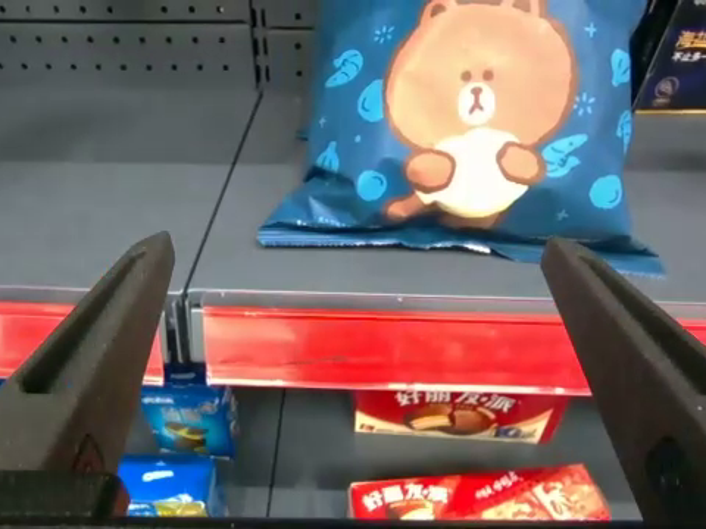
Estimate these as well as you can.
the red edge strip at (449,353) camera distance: 0.229 meters.
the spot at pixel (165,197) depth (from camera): 0.292 meters.
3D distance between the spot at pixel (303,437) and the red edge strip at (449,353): 0.408 meters.
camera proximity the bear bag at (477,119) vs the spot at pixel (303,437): The bear bag at (477,119).
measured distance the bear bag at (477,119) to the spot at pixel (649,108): 0.261 meters.
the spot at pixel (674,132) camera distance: 0.372 meters.
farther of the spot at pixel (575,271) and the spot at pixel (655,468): The spot at pixel (575,271).
